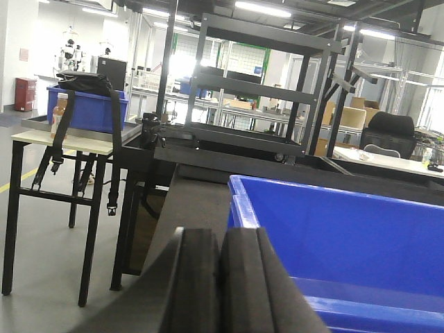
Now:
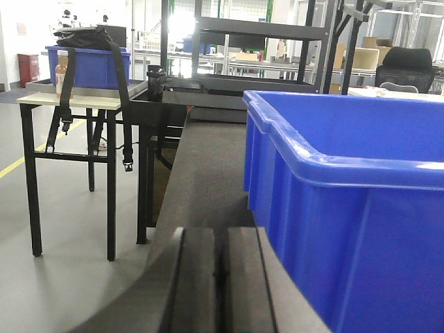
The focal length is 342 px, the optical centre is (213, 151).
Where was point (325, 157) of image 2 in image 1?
hidden
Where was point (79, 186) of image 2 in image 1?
[59, 222]
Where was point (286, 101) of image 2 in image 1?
[267, 189]
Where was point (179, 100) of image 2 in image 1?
[170, 157]
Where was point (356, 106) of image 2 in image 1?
[332, 199]
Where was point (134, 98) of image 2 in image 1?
[127, 144]
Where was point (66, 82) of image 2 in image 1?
[62, 124]
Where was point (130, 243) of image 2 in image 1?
[103, 289]
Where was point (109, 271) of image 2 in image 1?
[79, 318]
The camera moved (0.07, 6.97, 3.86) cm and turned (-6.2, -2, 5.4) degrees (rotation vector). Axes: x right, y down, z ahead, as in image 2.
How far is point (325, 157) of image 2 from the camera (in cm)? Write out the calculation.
Same point in image 1: hidden, so can't triangulate
Depth ≈ 22.5 cm
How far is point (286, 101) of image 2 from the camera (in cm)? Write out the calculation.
Same point in image 1: (267, 189)
Lens distortion: small
Without the rotation = (267, 189) rotated by (6.2, 2, -5.4) degrees = (281, 146)
Parallax in y = 146 - 101 = 45 px
Pixels from centre = 146 - 151 = -5 px
Depth = (focal length × move down - pixels from centre × move ahead) / parallax = (342 × 6.97 - (-5) × 3.86) / 45 = (2383.74 - (-19.3)) / 45 = 2403.04 / 45 = 53.4 cm
